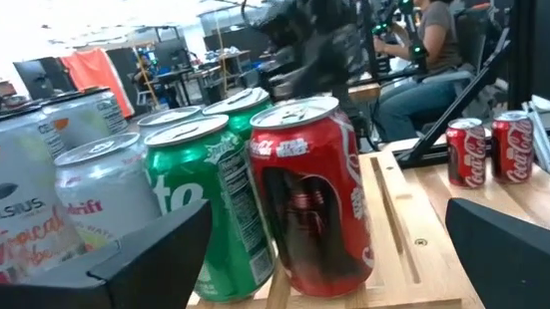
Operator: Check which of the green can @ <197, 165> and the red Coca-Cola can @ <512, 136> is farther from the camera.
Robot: red Coca-Cola can
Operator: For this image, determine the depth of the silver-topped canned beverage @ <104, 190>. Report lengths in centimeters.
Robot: 19.5
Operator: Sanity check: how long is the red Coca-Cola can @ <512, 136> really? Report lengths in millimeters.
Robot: 130
